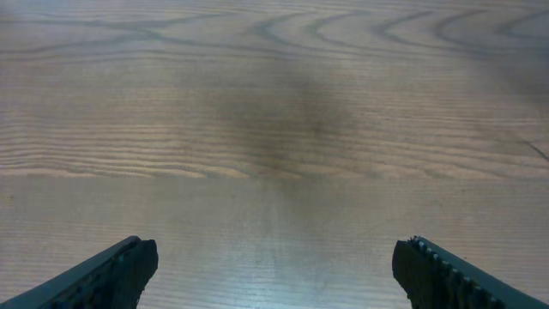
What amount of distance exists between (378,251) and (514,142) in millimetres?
252

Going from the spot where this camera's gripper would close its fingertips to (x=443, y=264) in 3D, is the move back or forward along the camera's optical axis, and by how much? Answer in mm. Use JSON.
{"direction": "back", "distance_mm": 21}

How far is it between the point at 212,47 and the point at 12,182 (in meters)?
0.355

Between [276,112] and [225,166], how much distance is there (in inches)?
4.33

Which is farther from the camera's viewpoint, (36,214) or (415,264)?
(36,214)

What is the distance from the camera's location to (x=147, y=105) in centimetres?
42.9

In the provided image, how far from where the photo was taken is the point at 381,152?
1.284 feet

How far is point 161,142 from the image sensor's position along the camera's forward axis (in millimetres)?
408

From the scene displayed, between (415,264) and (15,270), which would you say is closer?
(415,264)

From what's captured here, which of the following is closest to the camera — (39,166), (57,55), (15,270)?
(15,270)

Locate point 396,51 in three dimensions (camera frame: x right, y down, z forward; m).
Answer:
(0.191, -0.164, 0.441)

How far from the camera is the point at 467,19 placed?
0.455 metres

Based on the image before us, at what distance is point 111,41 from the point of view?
1.540 feet

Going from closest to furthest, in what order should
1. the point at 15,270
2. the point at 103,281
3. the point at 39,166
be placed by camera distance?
the point at 103,281 < the point at 15,270 < the point at 39,166

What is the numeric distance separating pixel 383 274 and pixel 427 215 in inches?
3.84

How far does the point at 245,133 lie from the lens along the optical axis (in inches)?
16.05

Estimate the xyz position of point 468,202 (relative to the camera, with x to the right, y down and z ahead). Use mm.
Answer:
(255, 63, 366)

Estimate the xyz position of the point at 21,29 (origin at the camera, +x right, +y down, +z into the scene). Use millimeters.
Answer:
(-449, -220, 485)

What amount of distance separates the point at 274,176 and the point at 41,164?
343mm

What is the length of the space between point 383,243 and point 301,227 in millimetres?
107

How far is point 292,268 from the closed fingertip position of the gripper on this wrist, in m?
0.277

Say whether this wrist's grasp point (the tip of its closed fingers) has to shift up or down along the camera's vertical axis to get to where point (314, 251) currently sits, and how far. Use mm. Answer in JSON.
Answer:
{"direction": "down", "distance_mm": 90}

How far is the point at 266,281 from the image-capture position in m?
0.346

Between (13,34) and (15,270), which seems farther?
(13,34)

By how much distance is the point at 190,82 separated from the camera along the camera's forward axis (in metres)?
0.438

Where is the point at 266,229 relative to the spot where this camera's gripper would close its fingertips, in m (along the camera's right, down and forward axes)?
(-0.012, 0.064, 0.270)

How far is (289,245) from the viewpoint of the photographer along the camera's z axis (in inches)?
14.10
